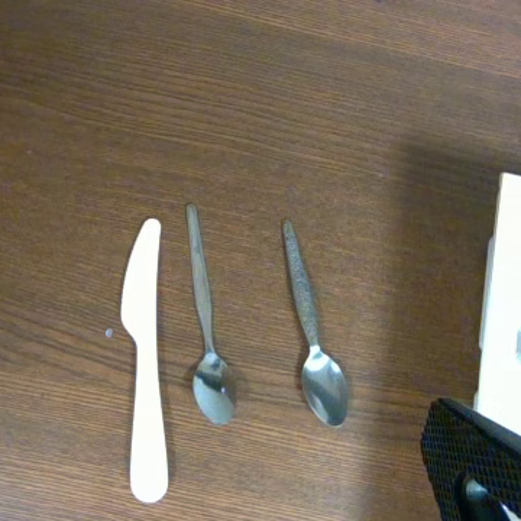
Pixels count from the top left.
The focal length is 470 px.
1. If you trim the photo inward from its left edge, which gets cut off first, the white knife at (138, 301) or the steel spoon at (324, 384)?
the white knife
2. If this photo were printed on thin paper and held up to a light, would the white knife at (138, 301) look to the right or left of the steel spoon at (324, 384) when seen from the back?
right
